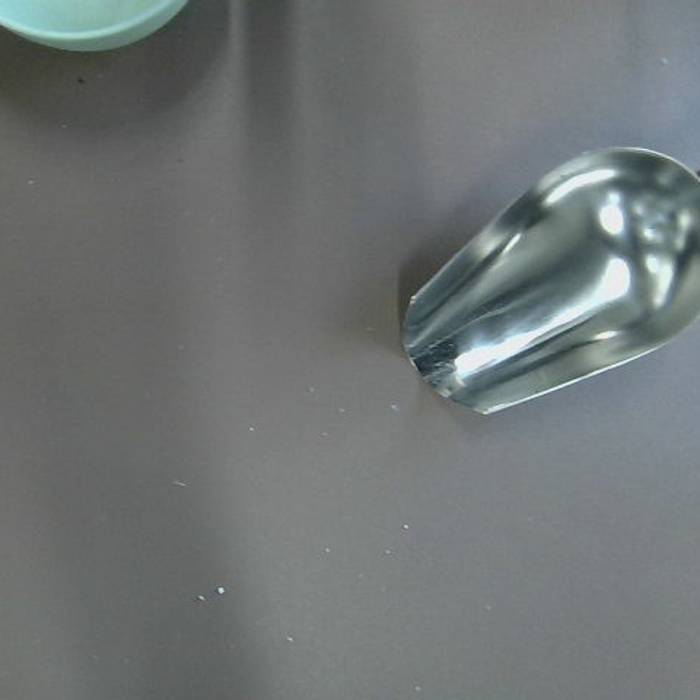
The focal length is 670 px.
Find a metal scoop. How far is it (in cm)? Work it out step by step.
Position in the image: (565, 277)
Opposite edges: (521, 197), (641, 355)
Size in the image = √((641 − 521)² + (355 − 197)²) = 198 px
True size ≈ 9.5 cm
Depth = focal length × true size / size in the image = 670 × 9.5 / 198 = 32.1 cm
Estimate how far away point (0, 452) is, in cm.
35.1
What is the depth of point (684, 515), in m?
0.350
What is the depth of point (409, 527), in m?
0.351
